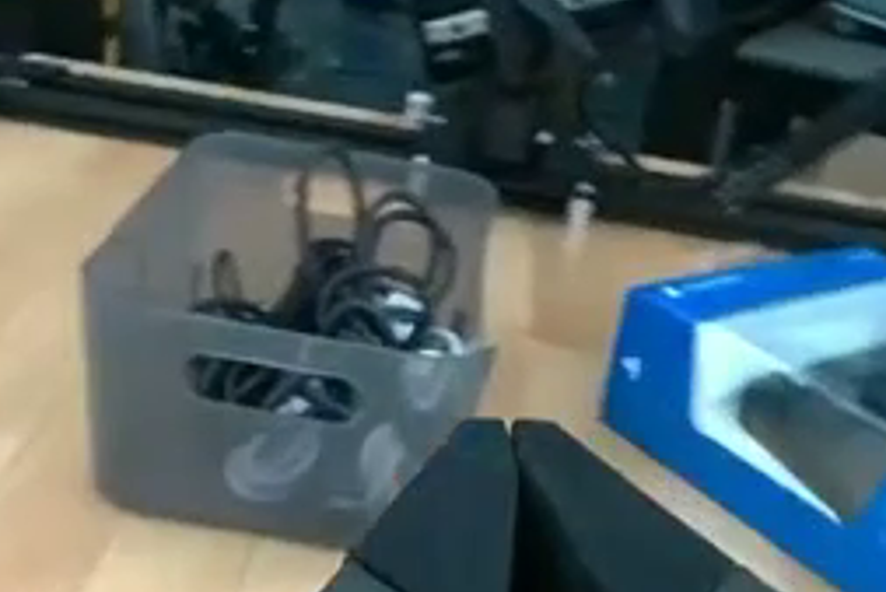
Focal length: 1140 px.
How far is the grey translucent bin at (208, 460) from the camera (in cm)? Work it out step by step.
Physical size ≈ 13.2 cm
Edges: (85, 305), (489, 373)
Apparent size = sqrt((489 - 85)^2 + (373 - 305)^2) = 410 px
Distance from the camera = focal length * physical size / apparent size = 1140 * 13.2 / 410 = 36.7 cm
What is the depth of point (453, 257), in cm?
49.8
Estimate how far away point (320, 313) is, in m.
0.458
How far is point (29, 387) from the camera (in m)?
0.457
